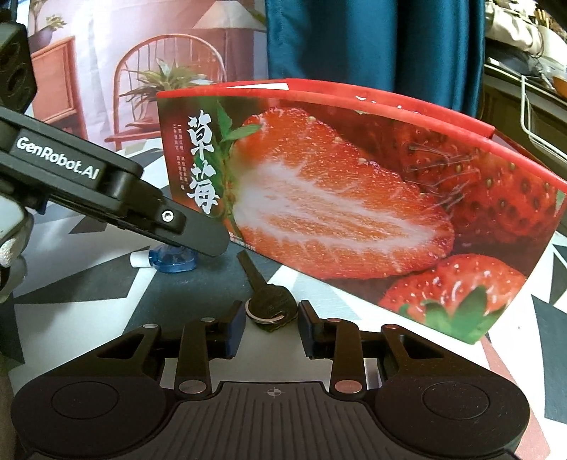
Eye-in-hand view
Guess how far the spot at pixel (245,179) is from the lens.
The spot at pixel (245,179) is at a depth of 183 millimetres.
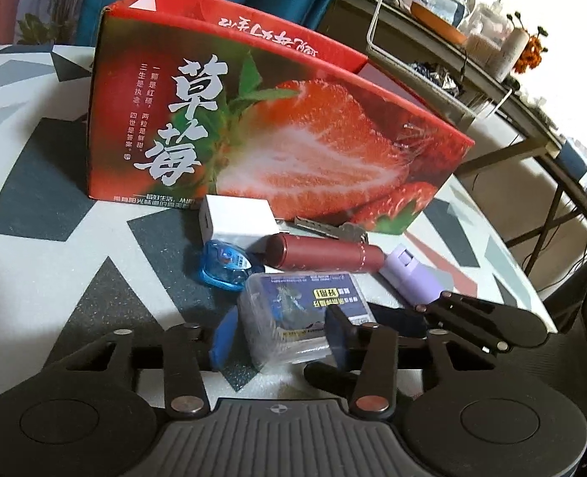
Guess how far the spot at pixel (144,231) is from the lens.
The spot at pixel (144,231) is at a depth of 189 millimetres.
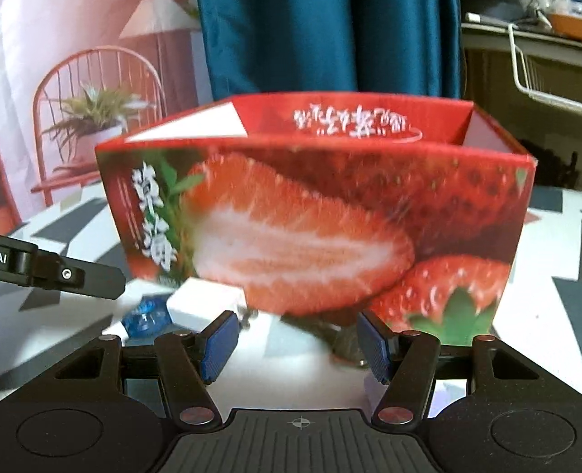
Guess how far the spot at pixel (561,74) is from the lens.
The spot at pixel (561,74) is at a depth of 404 millimetres.
